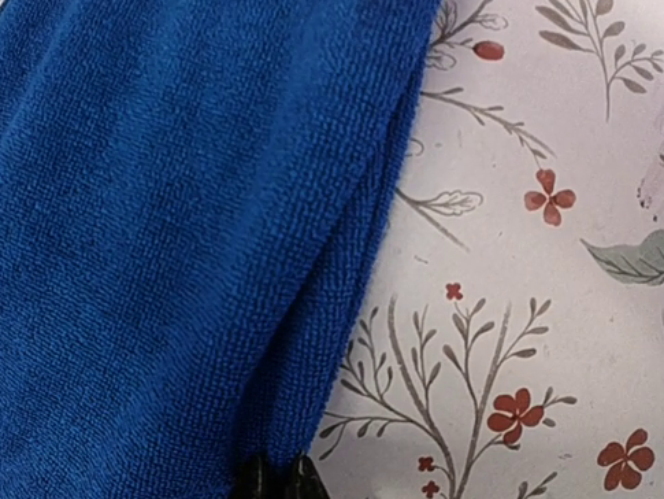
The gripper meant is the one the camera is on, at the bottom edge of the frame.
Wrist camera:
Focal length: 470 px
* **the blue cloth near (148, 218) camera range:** 10.2 centimeters.
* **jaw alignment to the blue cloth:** Left 2.8 centimeters, up 4.7 centimeters.
